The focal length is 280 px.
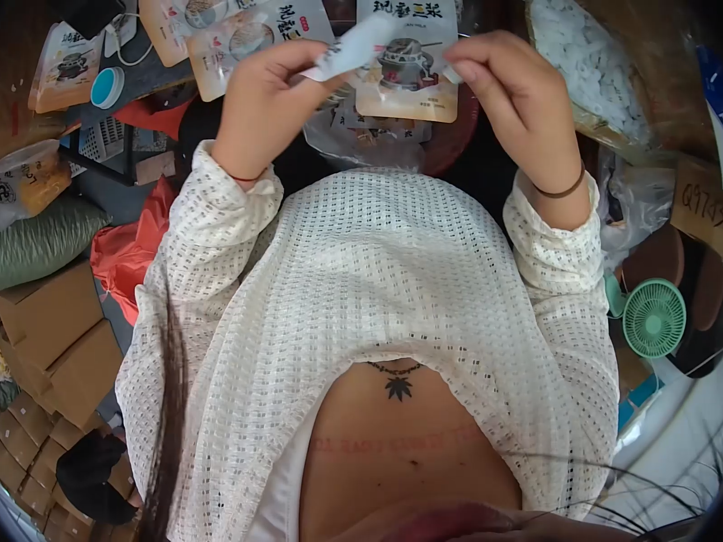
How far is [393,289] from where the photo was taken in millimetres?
240

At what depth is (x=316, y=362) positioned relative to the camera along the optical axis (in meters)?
0.192

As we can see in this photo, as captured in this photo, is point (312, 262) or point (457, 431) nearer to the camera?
point (457, 431)

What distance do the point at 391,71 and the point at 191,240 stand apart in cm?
24.4

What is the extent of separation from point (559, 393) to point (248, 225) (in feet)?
1.029

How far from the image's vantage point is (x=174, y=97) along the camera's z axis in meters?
0.475

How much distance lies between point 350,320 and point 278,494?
0.459 ft

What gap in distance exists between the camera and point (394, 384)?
202 mm

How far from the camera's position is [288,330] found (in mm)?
212

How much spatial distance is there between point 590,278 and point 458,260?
0.549 ft

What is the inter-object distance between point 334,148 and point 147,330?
1.291ft

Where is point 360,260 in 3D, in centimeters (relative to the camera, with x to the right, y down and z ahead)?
(-0.1, -0.9, 26.0)

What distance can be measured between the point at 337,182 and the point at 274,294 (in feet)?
0.579

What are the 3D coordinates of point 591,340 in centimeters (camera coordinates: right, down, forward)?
(23.9, 7.1, 20.9)

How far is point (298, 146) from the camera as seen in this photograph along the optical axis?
421mm

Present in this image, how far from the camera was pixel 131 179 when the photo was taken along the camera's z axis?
2.602 feet

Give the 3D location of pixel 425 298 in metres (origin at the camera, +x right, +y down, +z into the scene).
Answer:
(0.050, 0.022, 0.216)

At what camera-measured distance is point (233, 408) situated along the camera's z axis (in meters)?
0.156

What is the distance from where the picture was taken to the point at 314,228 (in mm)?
316
